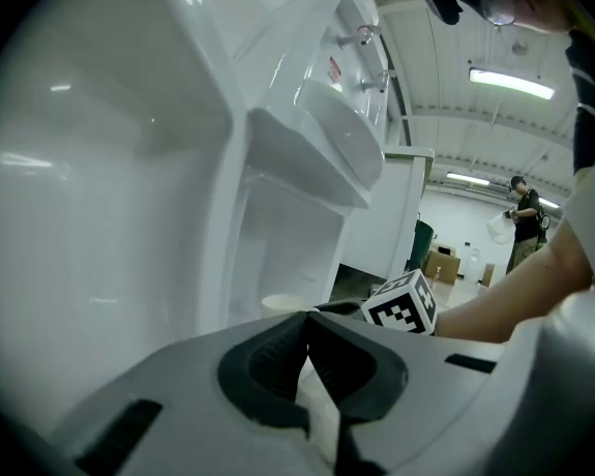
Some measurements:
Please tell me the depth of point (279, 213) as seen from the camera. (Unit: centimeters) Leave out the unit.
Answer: 36.3
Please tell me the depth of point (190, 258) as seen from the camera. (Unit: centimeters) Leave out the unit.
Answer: 8.1
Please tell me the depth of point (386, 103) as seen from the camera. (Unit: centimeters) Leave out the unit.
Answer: 28.2
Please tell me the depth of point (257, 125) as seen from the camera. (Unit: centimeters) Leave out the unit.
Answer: 9.4
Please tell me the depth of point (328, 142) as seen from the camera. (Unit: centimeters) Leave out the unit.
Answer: 13.3
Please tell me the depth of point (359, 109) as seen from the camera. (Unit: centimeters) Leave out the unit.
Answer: 11.8
